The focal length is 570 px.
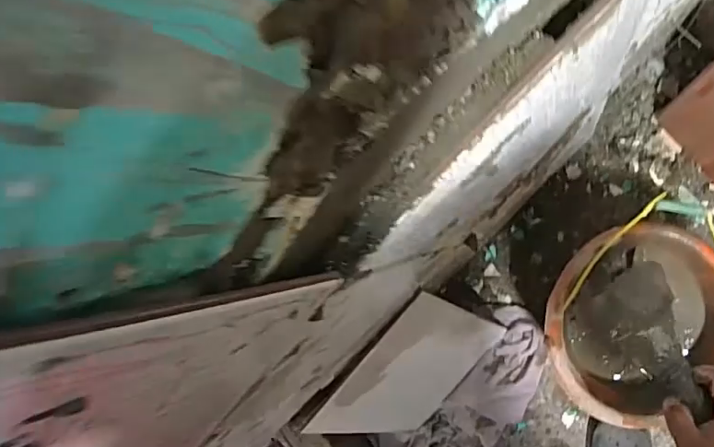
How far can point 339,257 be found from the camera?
0.984 feet

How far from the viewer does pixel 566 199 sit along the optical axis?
36.29 inches

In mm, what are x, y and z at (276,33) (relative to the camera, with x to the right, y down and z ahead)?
(-20, -43, 125)

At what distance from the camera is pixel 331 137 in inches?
8.52

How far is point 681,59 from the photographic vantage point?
32.62 inches

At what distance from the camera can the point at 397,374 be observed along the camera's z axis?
0.904 meters

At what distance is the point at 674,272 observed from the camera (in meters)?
0.736

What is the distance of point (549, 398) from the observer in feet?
3.032

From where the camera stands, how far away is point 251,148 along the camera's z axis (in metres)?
0.159

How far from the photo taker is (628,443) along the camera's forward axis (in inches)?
33.53
